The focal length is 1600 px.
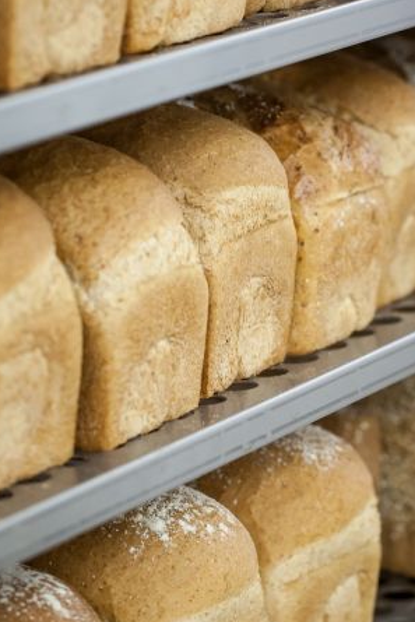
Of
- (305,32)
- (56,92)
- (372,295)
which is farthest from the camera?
(372,295)

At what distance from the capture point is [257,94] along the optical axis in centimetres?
240

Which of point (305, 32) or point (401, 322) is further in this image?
point (401, 322)

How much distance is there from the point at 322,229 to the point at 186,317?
12.8 inches

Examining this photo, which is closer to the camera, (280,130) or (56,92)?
(56,92)

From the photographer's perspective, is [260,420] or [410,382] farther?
[410,382]

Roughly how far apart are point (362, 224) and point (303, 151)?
14cm

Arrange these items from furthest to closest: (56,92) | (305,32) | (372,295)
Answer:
(372,295)
(305,32)
(56,92)

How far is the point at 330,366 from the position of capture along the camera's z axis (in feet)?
7.38

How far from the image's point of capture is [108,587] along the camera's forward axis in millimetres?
2080

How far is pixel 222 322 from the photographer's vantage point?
6.97 feet

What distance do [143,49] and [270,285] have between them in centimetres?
42

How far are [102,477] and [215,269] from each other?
1.16ft

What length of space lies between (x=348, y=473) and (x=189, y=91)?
2.50 feet

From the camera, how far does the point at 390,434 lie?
2750 millimetres

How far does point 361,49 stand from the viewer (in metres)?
2.73

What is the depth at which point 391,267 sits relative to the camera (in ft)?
8.24

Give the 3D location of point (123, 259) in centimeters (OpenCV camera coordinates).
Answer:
(-10, -6, 193)

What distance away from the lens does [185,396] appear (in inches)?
81.4

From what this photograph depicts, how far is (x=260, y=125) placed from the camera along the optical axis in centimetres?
233

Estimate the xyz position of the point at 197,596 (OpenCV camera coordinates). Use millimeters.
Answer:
(-13, 373, 2102)

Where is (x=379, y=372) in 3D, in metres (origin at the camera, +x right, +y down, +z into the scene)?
(0.25, 0.09, 2.30)

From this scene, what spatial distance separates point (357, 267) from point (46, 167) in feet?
1.84
